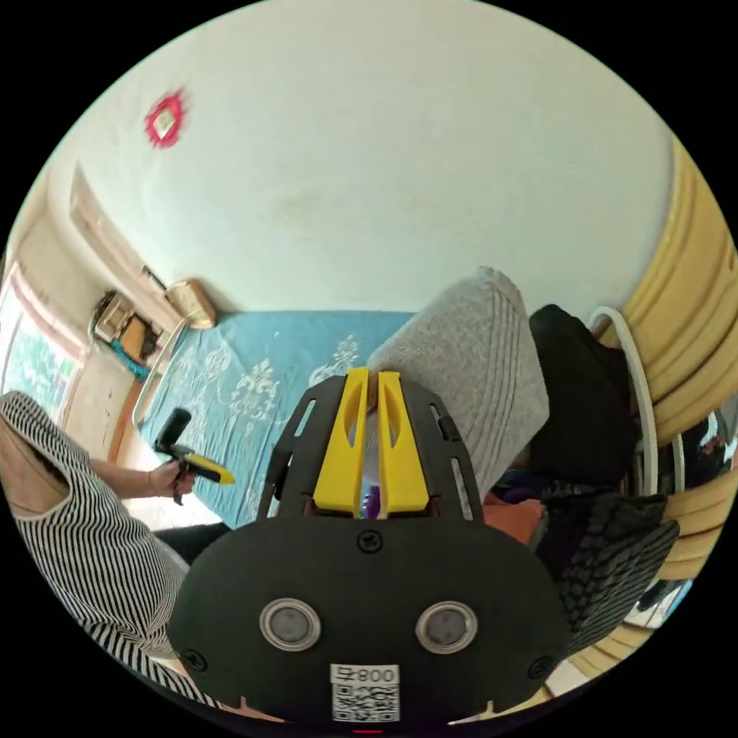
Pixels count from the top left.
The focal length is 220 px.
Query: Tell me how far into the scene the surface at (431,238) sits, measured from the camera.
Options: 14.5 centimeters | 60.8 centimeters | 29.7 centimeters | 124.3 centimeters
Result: 60.8 centimeters
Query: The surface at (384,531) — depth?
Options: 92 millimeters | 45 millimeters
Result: 45 millimeters
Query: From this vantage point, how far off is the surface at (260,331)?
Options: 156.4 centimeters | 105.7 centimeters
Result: 105.7 centimeters
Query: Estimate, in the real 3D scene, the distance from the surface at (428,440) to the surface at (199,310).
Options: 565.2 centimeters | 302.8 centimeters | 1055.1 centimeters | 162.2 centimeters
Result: 162.2 centimeters
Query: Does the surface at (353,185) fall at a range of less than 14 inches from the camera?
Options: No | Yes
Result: No
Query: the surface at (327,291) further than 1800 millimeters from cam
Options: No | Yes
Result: No
